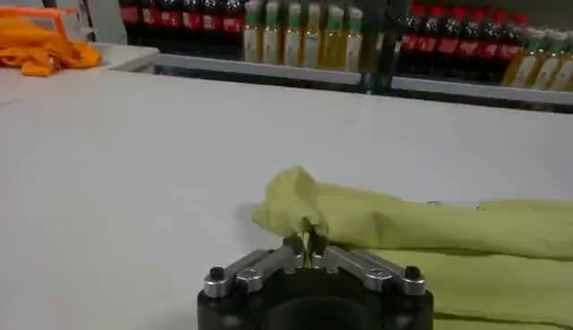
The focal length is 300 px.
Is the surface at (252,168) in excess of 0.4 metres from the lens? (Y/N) N
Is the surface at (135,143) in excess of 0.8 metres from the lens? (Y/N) N
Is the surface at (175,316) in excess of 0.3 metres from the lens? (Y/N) N
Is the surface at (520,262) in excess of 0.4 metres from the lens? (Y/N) N
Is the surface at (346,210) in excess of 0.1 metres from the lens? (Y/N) Y
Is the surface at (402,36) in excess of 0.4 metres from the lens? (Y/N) Y
